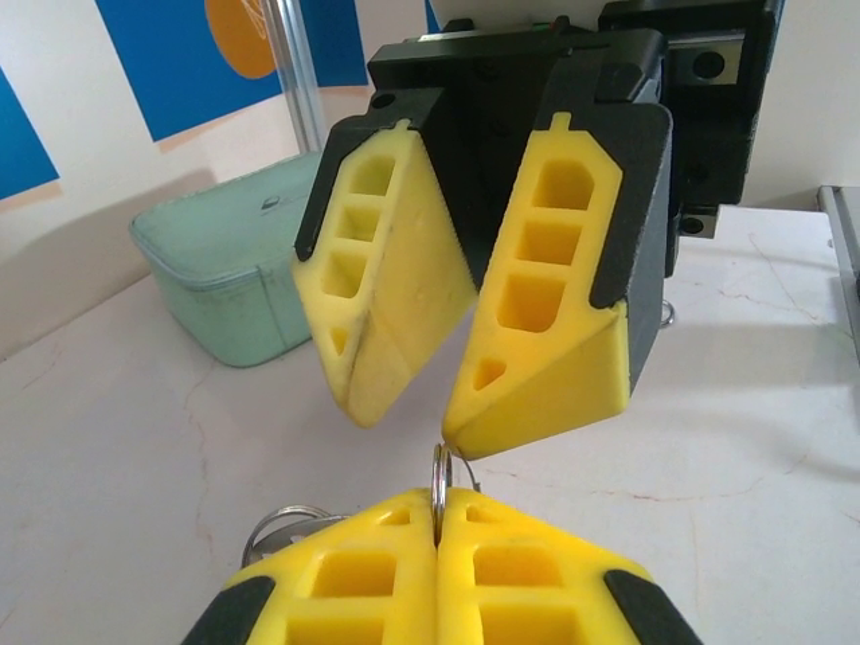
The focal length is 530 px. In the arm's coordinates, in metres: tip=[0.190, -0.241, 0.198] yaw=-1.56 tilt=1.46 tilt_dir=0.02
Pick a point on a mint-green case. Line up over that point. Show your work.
Mint-green case: pixel (217, 245)
Where the gripper would land: (439, 518)
Offset right in the picture ≈ -0.202 m
Offset up in the picture ≈ 0.362 m
Picture right, in the arm's axes = (cos(yaw), sin(yaw)) = (cos(-1.56), sin(-1.56)) = (0.011, -1.000)
Picture up, in the arm's axes = (-sin(yaw), cos(yaw)) = (1.000, 0.011)
Move = offset right * picture right + offset up * picture up = -0.202 * (0.011, -1.000) + 0.362 * (1.000, 0.011) = (0.360, 0.206) m
Target = tip + move = (0.190, -0.241) + (0.360, 0.206) = (0.550, -0.035) m
Distance to move = sqrt(0.360^2 + 0.206^2) = 0.415 m
Lined up to begin with (within 0.02 m)? 0.415 >= 0.02, so no
